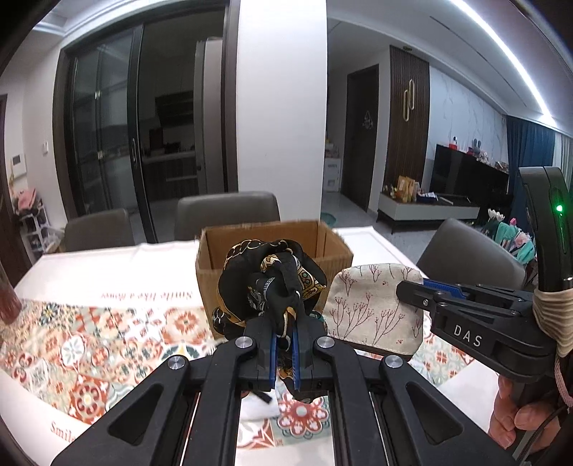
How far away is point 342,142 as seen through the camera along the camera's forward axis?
10.942 feet

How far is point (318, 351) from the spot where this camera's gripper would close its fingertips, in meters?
0.057

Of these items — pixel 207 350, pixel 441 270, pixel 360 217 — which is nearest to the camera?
pixel 207 350

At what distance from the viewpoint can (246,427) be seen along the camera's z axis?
0.219m

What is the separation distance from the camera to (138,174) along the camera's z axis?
50.92 inches

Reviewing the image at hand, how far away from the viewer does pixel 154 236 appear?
1.575m

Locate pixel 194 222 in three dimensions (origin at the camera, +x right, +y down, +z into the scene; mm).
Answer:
(-309, -74, 712)

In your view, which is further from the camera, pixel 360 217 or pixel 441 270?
pixel 360 217

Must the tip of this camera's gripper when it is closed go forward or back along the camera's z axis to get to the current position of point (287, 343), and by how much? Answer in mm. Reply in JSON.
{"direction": "back", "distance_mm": 40}

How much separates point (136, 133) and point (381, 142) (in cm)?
258.5

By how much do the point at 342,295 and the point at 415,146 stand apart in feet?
9.463

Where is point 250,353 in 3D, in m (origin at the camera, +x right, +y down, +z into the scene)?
(-0.013, 0.042, 0.075)

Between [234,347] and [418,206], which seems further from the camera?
[418,206]

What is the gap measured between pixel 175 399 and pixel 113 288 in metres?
0.578

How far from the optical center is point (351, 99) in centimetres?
281.6

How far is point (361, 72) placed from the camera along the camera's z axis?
229.2 cm

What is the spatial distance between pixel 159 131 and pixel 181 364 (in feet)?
13.002

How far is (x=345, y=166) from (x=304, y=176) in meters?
2.272

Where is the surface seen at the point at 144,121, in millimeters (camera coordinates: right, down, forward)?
(-2231, -1957, 2609)

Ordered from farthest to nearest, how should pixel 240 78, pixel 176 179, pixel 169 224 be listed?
pixel 176 179
pixel 169 224
pixel 240 78

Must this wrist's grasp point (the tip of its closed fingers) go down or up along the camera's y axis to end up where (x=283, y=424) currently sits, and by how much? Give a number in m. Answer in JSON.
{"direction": "down", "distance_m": 0.210}

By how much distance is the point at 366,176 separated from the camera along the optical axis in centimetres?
283.9

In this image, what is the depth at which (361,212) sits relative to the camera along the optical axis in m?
2.934

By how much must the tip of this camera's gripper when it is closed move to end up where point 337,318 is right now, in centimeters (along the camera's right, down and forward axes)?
(5.2, 3.7, 6.9)

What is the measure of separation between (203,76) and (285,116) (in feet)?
2.338

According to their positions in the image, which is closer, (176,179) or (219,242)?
(219,242)

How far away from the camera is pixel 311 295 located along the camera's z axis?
0.129 m
